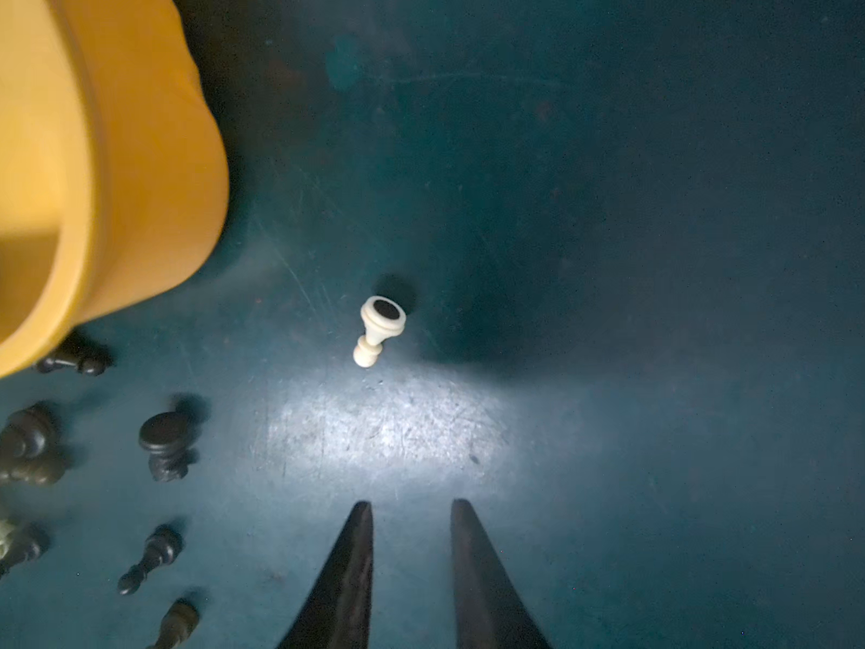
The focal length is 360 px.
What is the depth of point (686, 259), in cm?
12.1
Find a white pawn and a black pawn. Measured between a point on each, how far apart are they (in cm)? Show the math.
White pawn: at (381, 314), depth ≈ 12.8 cm
Black pawn: at (165, 542), depth ≈ 16.9 cm
Difference across the image ≈ 14.2 cm
Depth difference = 16.9 − 12.8 = 4.1 cm
Straight-line distance = √(difference across the image² + depth difference²) = √(14.2² + 4.1²) = 14.8 cm
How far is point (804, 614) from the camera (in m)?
0.141
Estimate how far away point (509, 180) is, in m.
0.123
